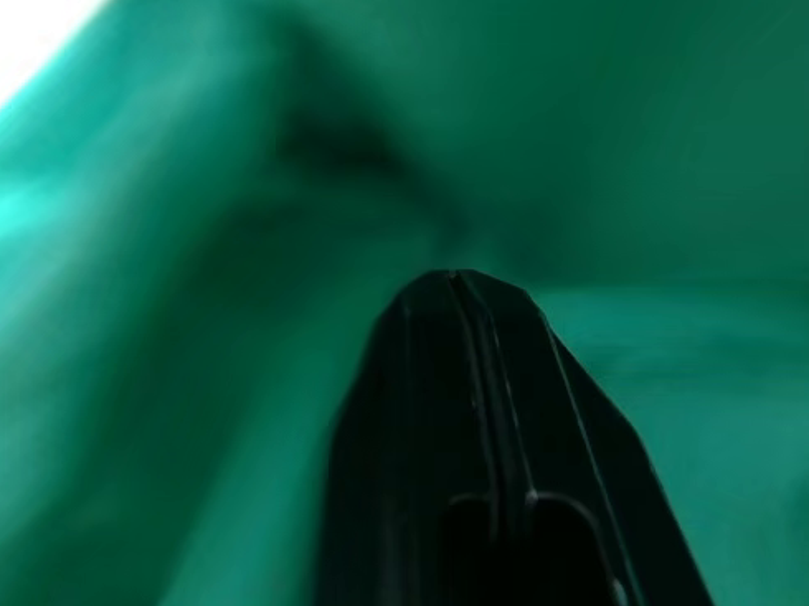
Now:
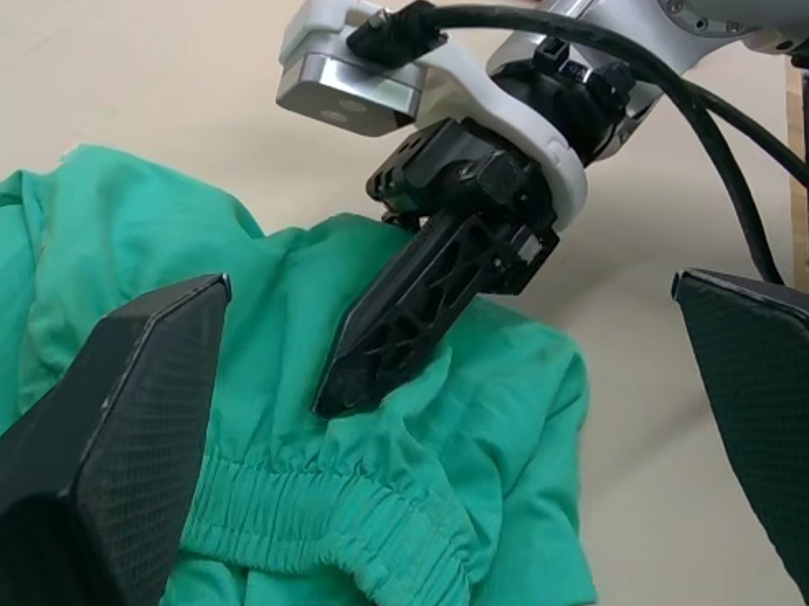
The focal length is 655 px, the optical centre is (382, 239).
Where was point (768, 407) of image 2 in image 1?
on the gripper
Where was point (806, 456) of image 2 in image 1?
on the gripper
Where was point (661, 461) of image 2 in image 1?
out of view
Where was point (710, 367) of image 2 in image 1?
on the gripper
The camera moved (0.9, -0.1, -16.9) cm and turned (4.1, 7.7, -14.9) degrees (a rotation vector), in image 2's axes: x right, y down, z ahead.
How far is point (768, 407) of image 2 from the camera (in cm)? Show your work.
In image 1: it moves with the camera, so can't triangulate
Depth by eye ≈ 7.7 cm
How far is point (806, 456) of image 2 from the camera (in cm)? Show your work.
In image 1: it moves with the camera, so can't triangulate
Depth by eye ≈ 7.0 cm
